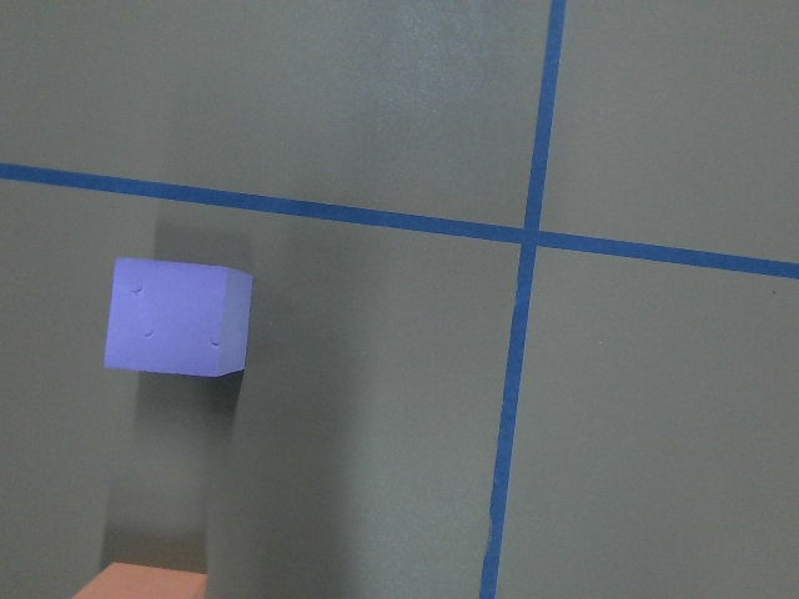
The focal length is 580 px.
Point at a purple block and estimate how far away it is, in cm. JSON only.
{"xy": [179, 318], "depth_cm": 30.9}
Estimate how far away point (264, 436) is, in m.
0.37
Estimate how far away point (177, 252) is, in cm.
37.2
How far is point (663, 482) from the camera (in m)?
0.38
